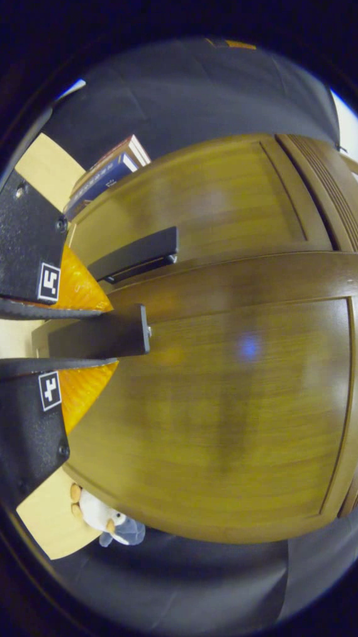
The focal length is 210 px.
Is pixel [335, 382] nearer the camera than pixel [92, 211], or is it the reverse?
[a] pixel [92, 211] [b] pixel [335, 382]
b
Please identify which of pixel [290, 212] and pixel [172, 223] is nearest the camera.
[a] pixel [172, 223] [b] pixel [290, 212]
b
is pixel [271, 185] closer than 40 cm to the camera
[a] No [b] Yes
b
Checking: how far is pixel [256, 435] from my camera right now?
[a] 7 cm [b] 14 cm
b
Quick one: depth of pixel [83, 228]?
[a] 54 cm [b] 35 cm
b
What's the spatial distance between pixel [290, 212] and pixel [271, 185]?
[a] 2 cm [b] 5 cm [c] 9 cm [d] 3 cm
b
